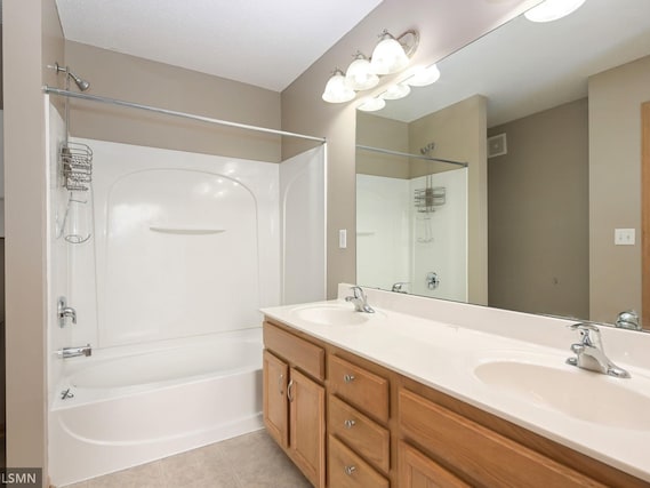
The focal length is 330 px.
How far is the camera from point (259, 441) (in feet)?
6.67

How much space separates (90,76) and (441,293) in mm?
2675

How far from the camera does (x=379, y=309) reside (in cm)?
186

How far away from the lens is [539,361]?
100cm

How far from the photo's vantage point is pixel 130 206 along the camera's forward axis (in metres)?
2.48

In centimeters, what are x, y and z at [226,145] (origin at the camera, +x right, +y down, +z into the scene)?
(-82, -82, 280)

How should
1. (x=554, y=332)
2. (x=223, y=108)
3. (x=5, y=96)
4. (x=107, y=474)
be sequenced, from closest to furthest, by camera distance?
(x=554, y=332) < (x=5, y=96) < (x=107, y=474) < (x=223, y=108)

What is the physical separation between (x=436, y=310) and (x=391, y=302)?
1.05 feet

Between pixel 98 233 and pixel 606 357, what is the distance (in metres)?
2.79

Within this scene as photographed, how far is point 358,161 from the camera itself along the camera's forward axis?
2.07 meters

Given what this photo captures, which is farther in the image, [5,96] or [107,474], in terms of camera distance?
[107,474]

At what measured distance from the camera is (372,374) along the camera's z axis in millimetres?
1112

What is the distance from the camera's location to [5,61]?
1.47 meters

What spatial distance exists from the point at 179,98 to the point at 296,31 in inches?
43.3

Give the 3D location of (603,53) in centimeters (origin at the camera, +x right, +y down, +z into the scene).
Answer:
(88, -60, 104)

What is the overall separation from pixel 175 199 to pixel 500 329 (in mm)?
2385

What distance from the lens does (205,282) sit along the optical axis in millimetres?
2732

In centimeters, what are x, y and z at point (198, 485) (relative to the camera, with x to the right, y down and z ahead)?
(-63, 119, 167)

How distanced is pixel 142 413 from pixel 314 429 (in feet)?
3.53

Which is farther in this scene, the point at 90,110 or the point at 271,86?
the point at 271,86

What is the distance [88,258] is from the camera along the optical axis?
91.6 inches

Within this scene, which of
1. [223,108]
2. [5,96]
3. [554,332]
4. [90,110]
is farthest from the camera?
[223,108]

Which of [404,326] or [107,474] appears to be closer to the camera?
[404,326]
